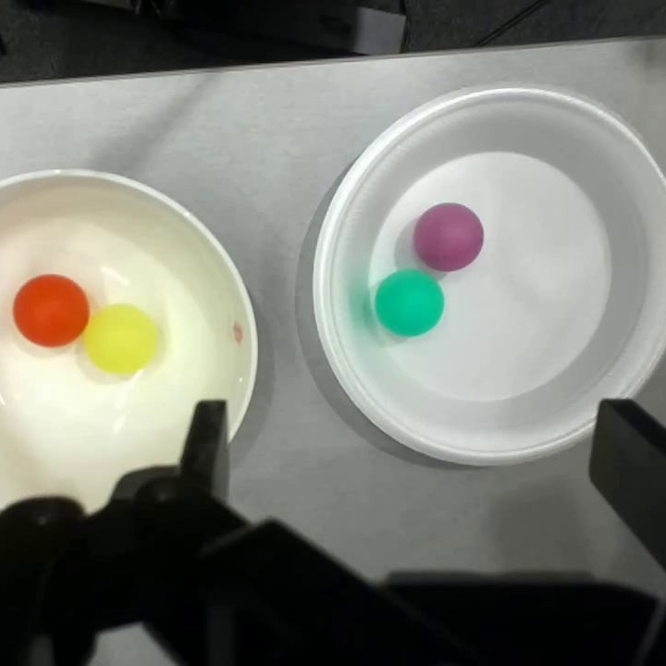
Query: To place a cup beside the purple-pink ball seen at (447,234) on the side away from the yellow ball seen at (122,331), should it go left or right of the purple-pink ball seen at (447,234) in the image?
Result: Right.
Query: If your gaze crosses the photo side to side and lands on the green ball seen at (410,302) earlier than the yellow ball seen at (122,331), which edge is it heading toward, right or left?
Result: Left.
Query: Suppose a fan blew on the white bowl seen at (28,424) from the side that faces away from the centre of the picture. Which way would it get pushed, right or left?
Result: Right.
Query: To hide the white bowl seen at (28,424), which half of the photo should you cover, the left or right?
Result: Left.
